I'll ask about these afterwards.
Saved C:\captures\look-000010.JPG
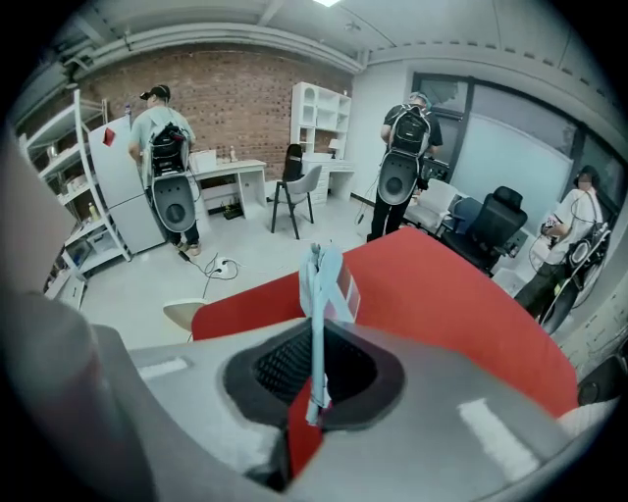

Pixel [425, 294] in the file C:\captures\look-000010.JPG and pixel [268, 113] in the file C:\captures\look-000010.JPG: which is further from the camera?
pixel [268, 113] in the file C:\captures\look-000010.JPG
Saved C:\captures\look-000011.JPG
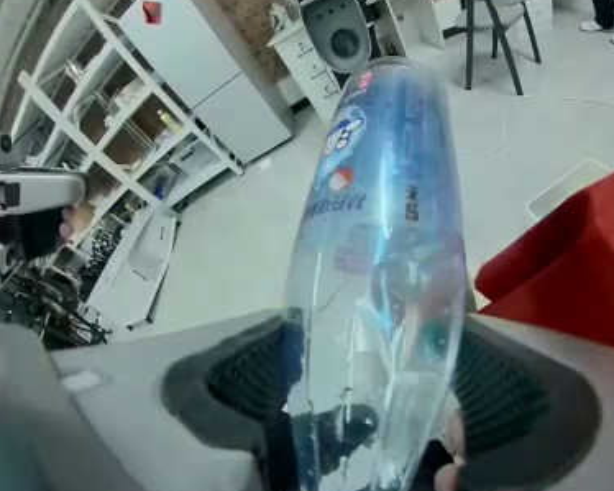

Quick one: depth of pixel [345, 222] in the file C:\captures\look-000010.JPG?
2.11 m
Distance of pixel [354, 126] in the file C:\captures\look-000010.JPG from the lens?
2.31 m
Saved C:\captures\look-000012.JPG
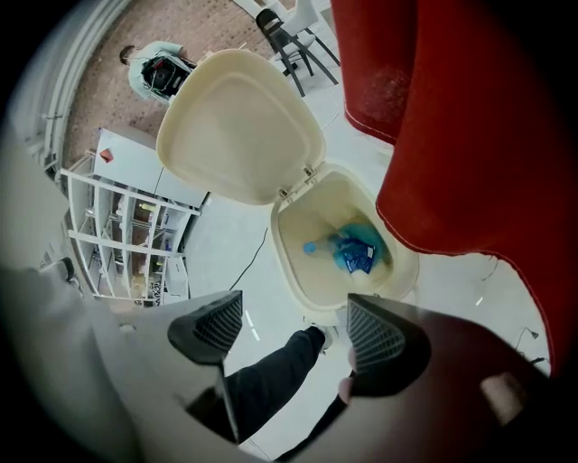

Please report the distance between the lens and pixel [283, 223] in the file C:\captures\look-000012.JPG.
0.30 m
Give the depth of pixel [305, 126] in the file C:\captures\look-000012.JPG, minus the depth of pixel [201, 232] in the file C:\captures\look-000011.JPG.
-1.91 m
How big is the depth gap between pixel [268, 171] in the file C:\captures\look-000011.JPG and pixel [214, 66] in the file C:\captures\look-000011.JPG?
0.47 m
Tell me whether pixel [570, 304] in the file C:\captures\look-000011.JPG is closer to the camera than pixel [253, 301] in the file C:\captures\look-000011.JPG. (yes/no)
yes
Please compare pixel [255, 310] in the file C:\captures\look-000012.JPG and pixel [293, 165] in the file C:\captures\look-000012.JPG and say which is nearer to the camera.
pixel [293, 165] in the file C:\captures\look-000012.JPG
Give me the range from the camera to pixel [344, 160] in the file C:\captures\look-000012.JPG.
0.66 m
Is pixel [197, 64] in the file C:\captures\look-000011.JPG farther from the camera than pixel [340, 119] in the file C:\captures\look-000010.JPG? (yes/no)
no
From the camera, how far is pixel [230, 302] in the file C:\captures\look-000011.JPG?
1.47 m
